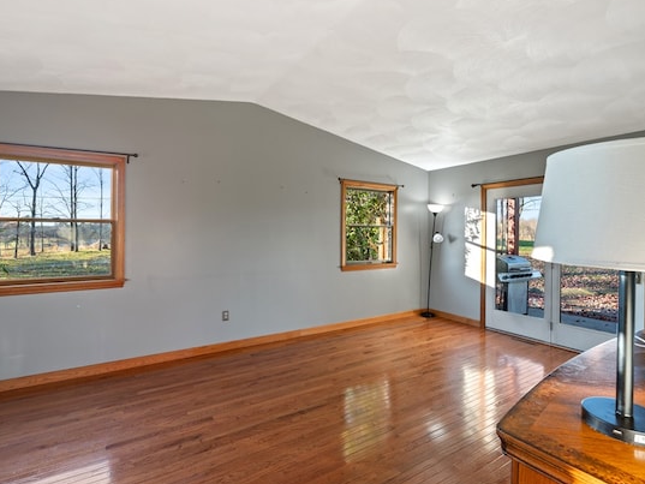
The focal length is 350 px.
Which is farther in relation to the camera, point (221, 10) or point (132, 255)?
point (132, 255)

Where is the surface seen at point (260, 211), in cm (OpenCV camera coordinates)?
(-75, -37, 430)

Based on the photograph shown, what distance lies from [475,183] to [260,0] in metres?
3.94

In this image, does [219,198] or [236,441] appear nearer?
[236,441]

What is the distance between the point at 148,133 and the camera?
3.67m

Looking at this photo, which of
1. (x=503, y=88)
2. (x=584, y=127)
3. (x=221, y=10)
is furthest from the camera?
(x=584, y=127)

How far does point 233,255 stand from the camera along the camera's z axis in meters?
4.15

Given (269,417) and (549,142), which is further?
(549,142)

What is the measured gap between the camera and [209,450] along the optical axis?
7.36ft

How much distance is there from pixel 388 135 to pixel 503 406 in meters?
3.32

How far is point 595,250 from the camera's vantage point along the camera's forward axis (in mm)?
737

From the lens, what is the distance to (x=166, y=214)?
3774mm

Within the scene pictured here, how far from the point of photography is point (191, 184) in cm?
389

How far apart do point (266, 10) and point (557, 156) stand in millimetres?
2210

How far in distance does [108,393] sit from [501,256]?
4.70 meters

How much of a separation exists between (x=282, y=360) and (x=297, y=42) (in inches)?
119

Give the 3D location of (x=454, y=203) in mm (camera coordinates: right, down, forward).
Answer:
(2071, -602, 5393)

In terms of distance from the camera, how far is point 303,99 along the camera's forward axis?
3903 mm

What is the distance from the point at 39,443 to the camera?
7.74 ft

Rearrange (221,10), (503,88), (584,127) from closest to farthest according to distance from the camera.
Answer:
1. (221,10)
2. (503,88)
3. (584,127)

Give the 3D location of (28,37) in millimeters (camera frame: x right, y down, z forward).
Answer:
(-1947, -1356, 2394)

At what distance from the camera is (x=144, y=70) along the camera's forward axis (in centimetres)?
304

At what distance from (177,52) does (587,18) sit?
2877 millimetres
